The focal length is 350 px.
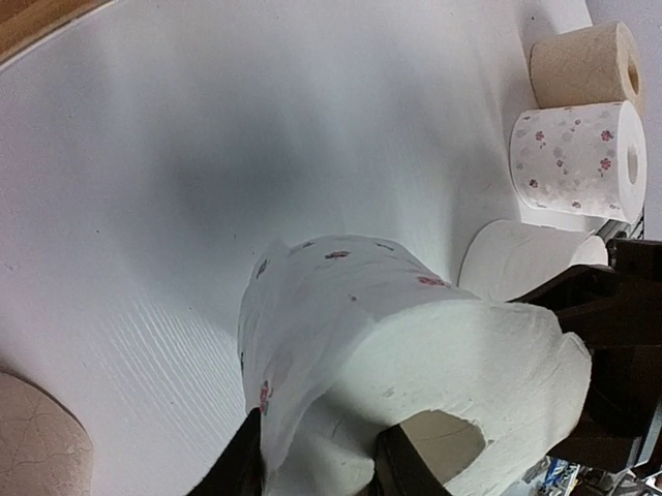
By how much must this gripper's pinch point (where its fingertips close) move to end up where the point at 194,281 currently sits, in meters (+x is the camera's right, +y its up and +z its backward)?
(-0.077, 0.029, -0.112)

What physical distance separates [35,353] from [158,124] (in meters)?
0.166

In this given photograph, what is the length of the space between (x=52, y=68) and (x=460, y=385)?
0.805 ft

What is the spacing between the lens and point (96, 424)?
0.188m

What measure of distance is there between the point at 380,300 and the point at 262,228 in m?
0.151

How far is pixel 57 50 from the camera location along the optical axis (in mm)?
145

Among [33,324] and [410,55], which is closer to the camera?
[33,324]

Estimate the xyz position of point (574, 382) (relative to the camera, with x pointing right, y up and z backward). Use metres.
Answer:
(0.084, -0.046, -0.089)

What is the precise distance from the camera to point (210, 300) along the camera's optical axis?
211mm

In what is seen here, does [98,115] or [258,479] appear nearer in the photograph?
[258,479]

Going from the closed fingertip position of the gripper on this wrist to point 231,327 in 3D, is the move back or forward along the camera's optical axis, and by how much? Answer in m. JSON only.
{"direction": "forward", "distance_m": 0.126}

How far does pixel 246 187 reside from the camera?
0.209 metres

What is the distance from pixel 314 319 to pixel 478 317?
0.040 meters

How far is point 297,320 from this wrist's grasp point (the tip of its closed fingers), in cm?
3.2

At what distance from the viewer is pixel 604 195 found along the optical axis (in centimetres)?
22.5

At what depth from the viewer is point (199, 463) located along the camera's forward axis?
0.223 metres

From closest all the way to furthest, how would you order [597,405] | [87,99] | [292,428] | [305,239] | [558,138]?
[292,428] < [597,405] < [87,99] < [305,239] < [558,138]

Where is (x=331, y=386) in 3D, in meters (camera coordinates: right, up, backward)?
(0.002, -0.029, -0.066)

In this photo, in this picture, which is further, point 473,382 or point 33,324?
point 33,324

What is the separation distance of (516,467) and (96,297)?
8.86 inches

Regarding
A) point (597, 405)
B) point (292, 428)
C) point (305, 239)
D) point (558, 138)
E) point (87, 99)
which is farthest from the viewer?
point (558, 138)

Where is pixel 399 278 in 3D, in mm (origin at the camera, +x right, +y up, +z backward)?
(21, -9, -91)

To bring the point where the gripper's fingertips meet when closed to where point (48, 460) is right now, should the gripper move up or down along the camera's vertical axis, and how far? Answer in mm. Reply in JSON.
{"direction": "down", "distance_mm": 69}

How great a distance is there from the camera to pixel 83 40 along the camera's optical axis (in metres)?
0.151

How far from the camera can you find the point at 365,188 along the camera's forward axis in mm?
243

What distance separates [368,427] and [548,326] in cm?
5.7

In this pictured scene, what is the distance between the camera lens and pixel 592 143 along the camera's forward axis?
0.728ft
